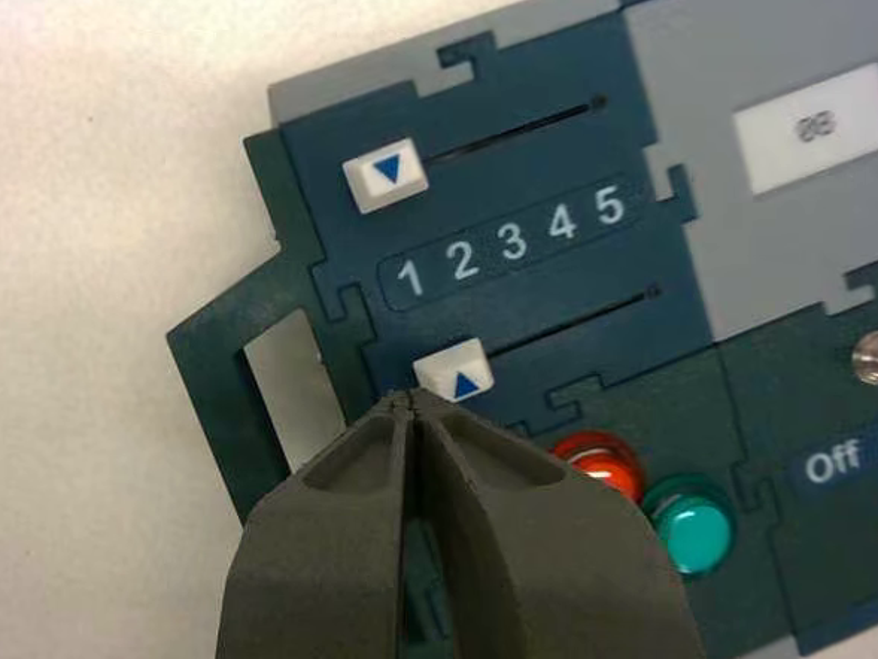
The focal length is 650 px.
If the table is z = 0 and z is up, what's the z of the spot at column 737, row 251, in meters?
0.087
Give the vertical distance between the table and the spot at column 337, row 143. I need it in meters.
0.088
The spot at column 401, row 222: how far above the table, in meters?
0.088
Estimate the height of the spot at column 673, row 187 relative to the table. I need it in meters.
0.087
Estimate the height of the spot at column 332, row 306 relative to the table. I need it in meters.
0.088
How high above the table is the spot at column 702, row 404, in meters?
0.087
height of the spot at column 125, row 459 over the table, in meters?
0.000
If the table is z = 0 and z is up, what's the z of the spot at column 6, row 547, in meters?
0.000
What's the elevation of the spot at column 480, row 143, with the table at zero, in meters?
0.087
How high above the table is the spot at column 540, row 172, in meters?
0.087
